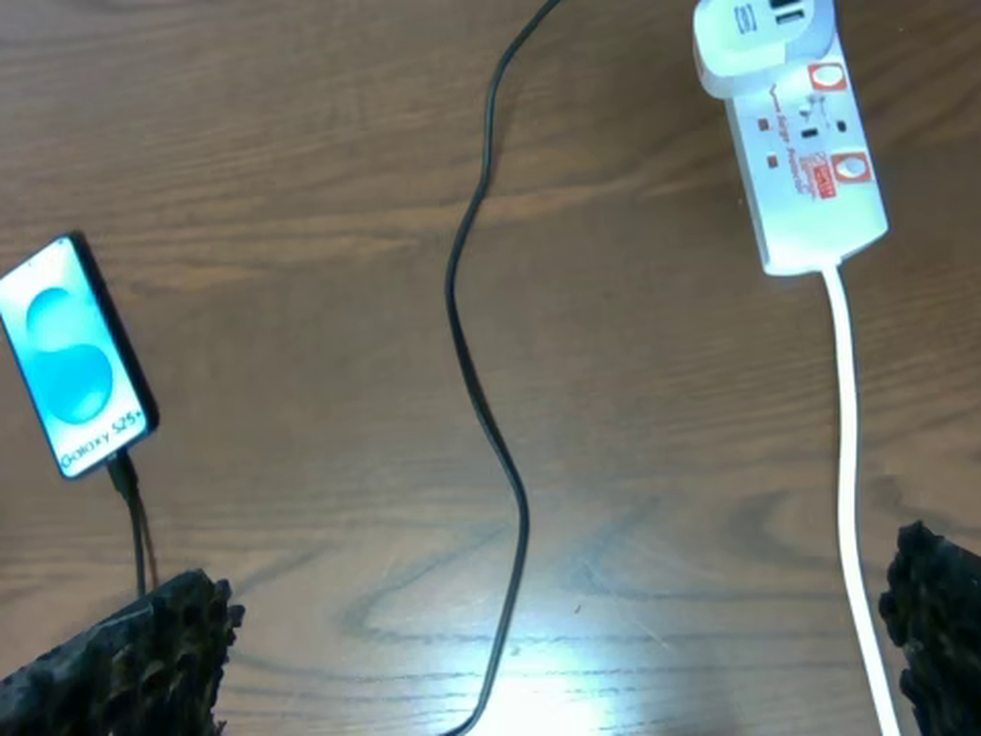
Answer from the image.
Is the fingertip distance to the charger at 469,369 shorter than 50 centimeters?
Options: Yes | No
Yes
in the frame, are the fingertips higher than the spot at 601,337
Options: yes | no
no
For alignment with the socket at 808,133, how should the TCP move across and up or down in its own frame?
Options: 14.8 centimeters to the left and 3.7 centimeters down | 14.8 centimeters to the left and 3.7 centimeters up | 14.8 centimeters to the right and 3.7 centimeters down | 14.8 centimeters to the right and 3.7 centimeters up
14.8 centimeters to the right and 3.7 centimeters up
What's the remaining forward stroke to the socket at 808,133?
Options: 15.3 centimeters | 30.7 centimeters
30.7 centimeters
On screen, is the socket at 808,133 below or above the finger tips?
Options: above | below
above
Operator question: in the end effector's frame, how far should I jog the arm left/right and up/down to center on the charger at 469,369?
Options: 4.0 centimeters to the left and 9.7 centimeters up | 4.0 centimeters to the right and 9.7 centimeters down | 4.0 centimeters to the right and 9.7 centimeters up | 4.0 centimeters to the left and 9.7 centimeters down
4.0 centimeters to the left and 9.7 centimeters down
